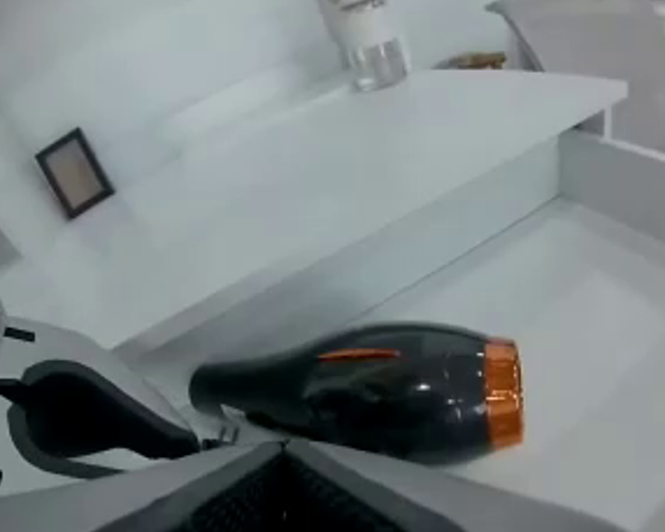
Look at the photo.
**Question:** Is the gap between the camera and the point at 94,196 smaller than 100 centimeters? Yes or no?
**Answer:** Yes

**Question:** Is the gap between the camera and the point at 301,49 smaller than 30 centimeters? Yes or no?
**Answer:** No

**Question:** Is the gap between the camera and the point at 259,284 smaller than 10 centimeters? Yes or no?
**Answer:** No

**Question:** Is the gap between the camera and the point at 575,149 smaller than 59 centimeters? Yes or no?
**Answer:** Yes

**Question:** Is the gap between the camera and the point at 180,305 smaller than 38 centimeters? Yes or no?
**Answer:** Yes

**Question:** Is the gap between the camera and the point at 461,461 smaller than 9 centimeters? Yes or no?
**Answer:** No

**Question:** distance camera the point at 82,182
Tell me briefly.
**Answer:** Somewhere near 59.4 centimeters.

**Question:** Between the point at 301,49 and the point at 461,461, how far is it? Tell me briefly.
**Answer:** Looks like 78.0 centimeters.

